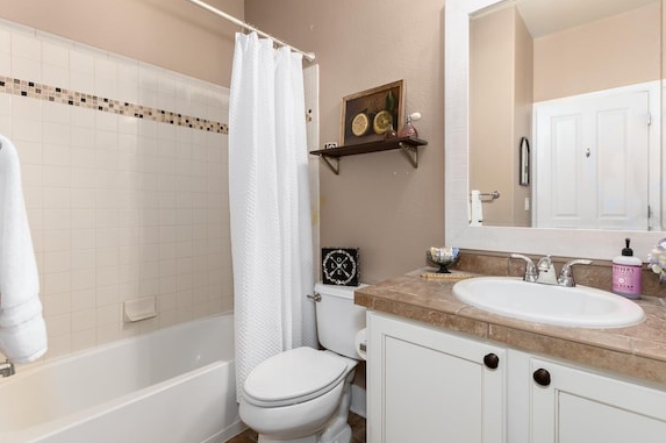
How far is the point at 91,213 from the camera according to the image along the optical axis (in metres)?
1.65

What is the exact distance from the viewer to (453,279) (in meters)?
1.28

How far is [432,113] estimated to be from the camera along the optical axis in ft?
4.90

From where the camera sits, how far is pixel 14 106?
1.41 m

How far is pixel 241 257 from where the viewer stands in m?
1.50

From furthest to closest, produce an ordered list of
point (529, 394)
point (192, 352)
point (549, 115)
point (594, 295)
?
point (192, 352) → point (549, 115) → point (594, 295) → point (529, 394)

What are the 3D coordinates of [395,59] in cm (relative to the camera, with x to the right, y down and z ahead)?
(30, -78, 160)

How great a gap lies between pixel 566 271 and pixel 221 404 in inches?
59.8

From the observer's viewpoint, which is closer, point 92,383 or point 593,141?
point 593,141

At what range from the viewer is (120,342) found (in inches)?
68.2

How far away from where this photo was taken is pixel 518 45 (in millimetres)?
1295

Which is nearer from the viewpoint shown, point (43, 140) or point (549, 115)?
point (549, 115)

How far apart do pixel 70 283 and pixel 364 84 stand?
1772 millimetres

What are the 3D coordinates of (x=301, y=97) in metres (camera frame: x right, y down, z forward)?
(-0.17, -0.67, 1.77)

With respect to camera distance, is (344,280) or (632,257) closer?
(632,257)

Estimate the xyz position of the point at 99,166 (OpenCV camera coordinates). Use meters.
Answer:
(-1.21, -0.28, 1.67)

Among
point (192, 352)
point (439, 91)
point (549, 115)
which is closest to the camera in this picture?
point (549, 115)

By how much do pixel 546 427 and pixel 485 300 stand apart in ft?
1.15

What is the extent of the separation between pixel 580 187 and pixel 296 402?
126 cm

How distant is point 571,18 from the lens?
3.86 ft

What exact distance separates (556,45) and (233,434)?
2.13 m

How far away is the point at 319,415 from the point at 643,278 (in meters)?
1.17

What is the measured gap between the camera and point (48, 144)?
4.93 feet
